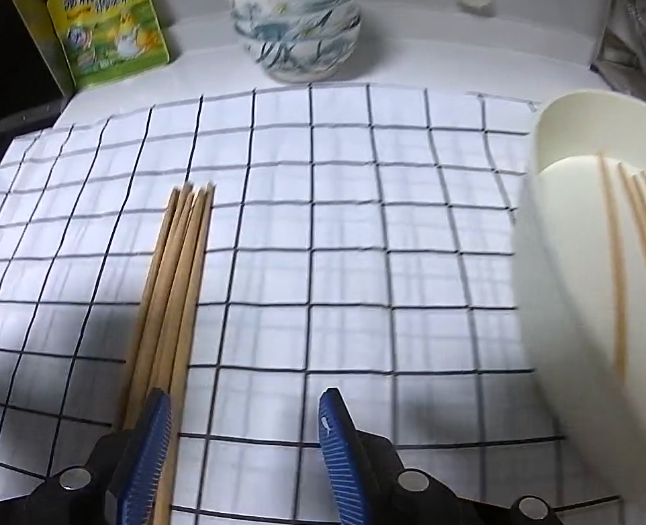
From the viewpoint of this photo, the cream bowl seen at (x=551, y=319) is 6.6 inches away.
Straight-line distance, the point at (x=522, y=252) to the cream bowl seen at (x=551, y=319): 2.0 inches.
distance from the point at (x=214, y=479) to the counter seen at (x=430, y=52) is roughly 18.0 inches
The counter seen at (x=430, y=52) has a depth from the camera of 16.4 inches.
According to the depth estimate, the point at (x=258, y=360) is 8.5 inches from the camera.
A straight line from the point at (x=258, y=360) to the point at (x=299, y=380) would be 1.0 inches long.
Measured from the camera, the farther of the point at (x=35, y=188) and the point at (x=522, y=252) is the point at (x=35, y=188).
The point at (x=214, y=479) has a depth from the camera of 7.0 inches.
